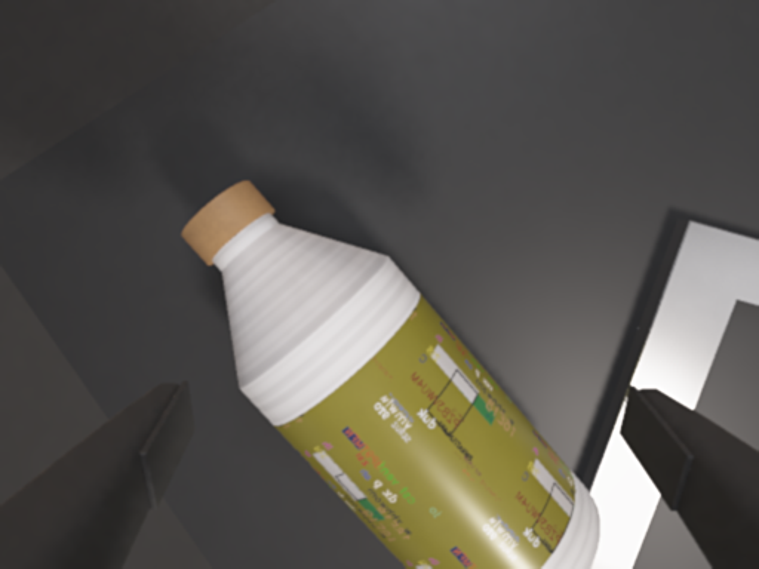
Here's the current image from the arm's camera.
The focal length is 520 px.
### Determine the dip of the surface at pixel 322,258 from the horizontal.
58 deg

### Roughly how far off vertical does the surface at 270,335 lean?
55 deg

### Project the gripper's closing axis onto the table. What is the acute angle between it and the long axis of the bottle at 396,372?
49 deg

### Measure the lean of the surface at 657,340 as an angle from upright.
89 deg

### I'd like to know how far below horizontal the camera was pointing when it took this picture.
81 deg

